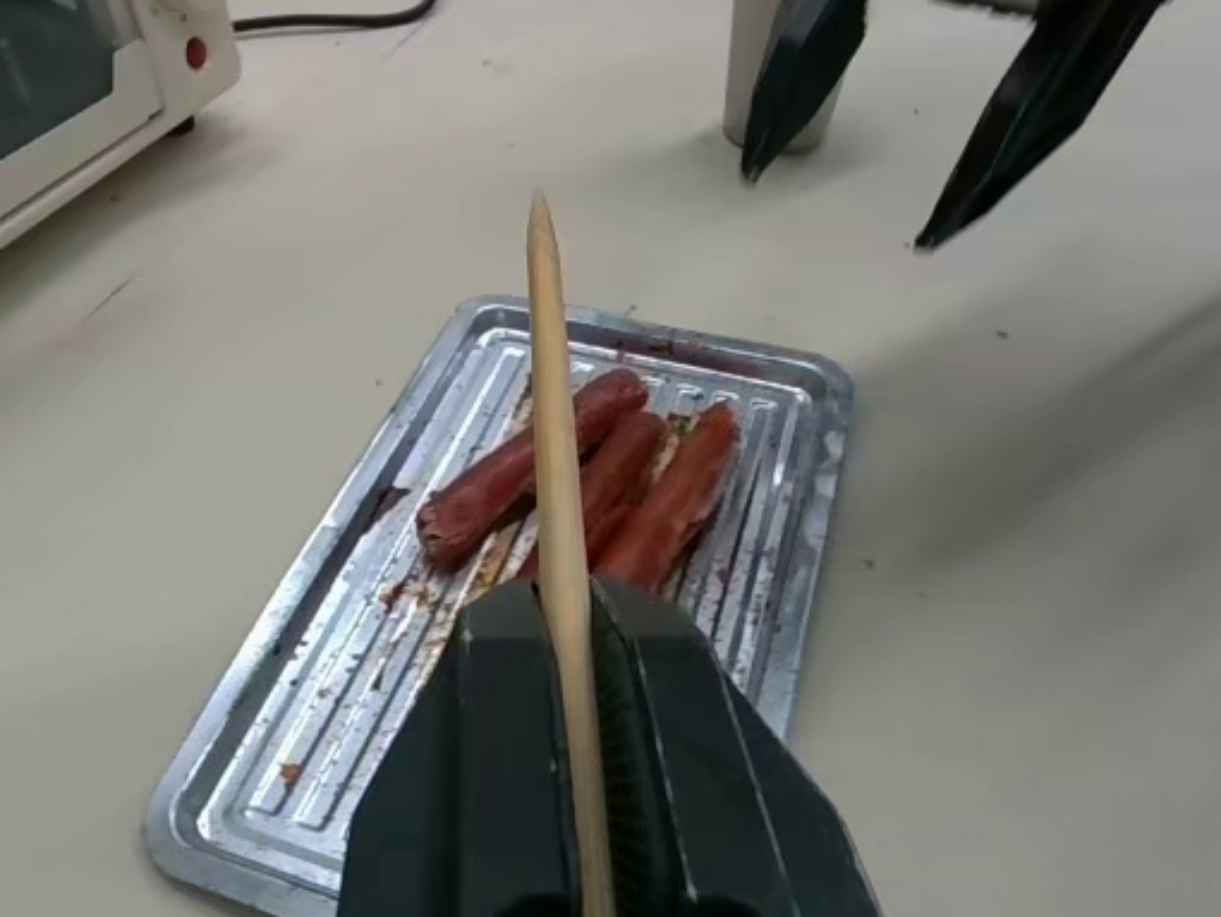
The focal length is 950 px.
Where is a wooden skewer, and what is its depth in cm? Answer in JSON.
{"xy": [559, 508], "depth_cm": 9.6}
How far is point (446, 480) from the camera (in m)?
0.288
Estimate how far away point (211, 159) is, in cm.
43.3
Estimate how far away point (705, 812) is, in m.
0.063
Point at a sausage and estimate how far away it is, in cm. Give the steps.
Pixel: (681, 499)
Endpoints: (656, 484), (705, 519)
Span in the image = √((705 − 656)² + (519 − 484)²) = 60 px
Real span ≈ 1.7 cm
Depth = focal length × real span ÷ span in the image = 950 × 1.7 ÷ 60 = 26.9 cm
